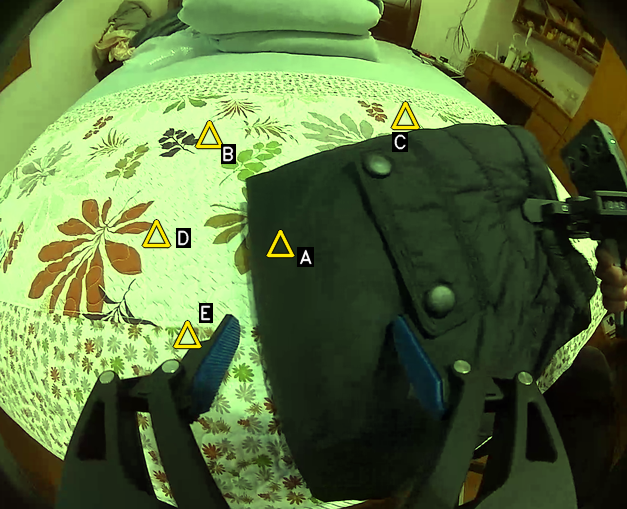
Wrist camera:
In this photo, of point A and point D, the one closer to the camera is point A.
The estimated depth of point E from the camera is 15.2 cm.
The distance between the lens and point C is 43.7 cm.
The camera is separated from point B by 30.3 cm.
